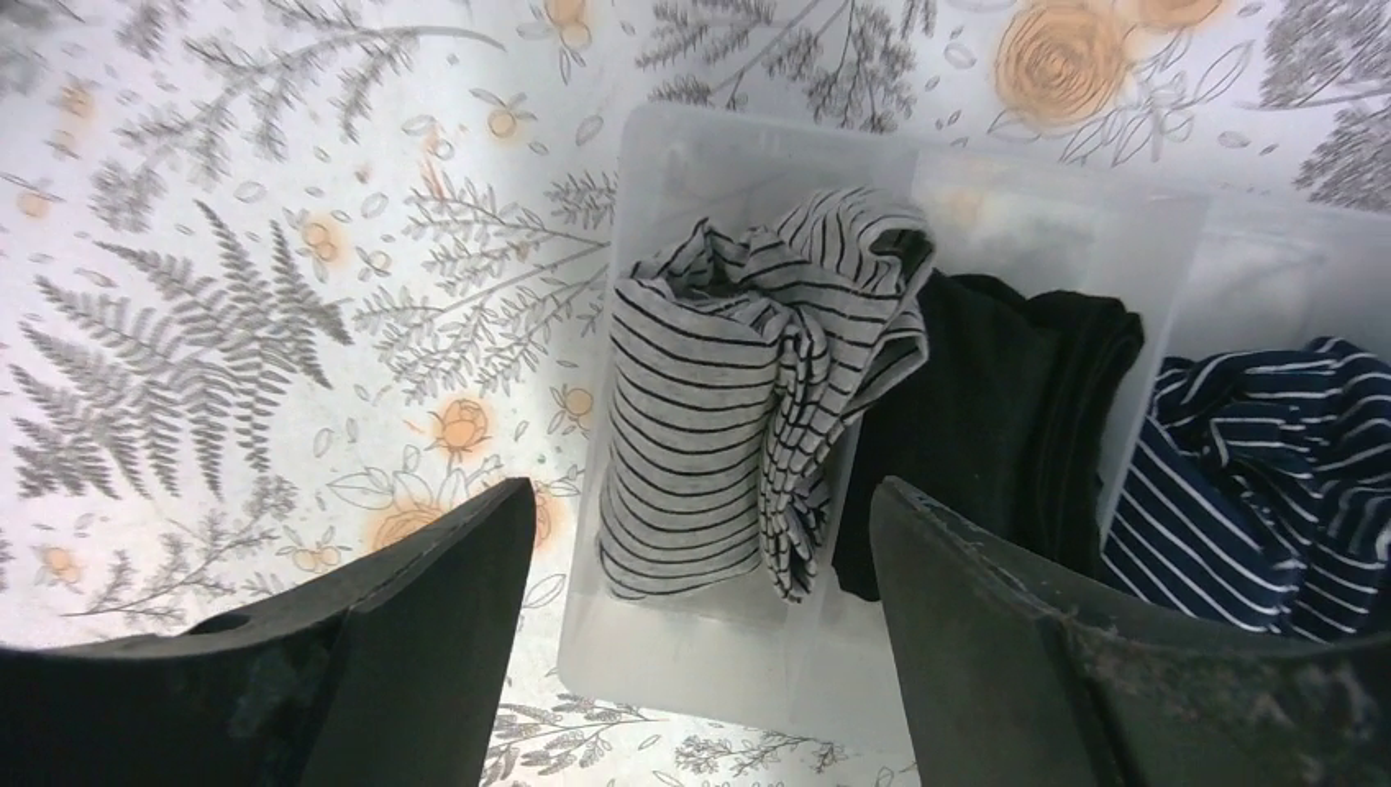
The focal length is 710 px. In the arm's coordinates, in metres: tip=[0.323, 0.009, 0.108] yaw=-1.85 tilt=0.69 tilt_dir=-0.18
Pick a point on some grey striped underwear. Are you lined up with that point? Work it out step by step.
Grey striped underwear: pixel (765, 336)
Where the gripper would land, going straight down: (711, 446)
Error right in the picture ≈ 0.015 m
Error up in the picture ≈ 0.029 m
Picture right, in the arm's axes = (cos(yaw), sin(yaw)) = (cos(-1.85), sin(-1.85)) = (-0.276, -0.961)
Picture up, in the arm's axes = (-sin(yaw), cos(yaw)) = (0.961, -0.276)
Move = error right × picture right + error up × picture up = 0.015 × (-0.276, -0.961) + 0.029 × (0.961, -0.276) = (0.024, -0.022) m
Goal = tip + move = (0.323, 0.009) + (0.024, -0.022) = (0.347, -0.013) m
Length of the move = √(0.024² + (-0.022)²) = 0.033 m
Lined up (within 0.02 m)? 0.033 ≥ 0.02, so no
